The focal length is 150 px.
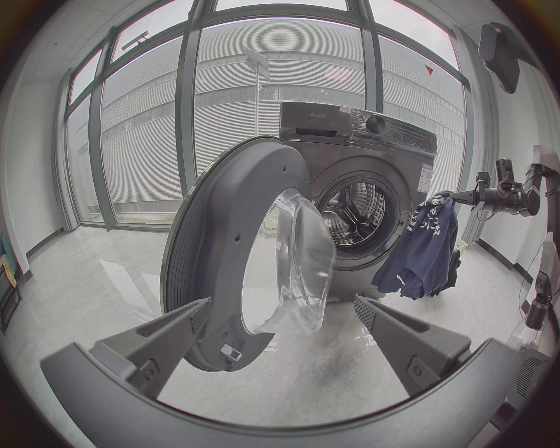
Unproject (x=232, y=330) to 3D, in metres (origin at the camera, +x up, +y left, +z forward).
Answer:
(-0.135, 0.060, 0.163)

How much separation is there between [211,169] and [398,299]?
3.425 feet

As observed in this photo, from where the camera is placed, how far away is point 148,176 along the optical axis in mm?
1184

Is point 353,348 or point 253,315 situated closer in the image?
point 253,315

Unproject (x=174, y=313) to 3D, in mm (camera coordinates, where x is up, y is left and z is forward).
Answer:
(-48, 56, 63)

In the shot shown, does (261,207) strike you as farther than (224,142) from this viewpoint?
No

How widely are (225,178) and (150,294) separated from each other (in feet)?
3.249

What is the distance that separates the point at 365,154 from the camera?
408mm

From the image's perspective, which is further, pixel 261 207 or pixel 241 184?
pixel 261 207

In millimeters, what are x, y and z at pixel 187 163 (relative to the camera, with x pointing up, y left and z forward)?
(488, 738, 1055)

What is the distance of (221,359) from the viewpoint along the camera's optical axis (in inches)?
5.73

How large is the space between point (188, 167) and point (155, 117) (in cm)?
64.2

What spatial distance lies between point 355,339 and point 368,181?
2.117 ft

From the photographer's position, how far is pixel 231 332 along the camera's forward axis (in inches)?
6.39

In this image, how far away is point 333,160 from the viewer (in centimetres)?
42.9

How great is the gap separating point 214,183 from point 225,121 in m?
1.237

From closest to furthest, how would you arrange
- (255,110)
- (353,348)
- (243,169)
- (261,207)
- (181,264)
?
(181,264) < (243,169) < (261,207) < (353,348) < (255,110)

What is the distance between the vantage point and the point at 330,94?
2.954ft

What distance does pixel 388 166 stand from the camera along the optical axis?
418mm

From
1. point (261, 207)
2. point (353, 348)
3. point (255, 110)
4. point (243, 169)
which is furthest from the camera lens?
point (255, 110)

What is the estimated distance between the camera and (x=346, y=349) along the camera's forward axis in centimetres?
47.5

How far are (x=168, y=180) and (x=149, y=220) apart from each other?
1.966ft

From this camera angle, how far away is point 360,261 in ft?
1.903
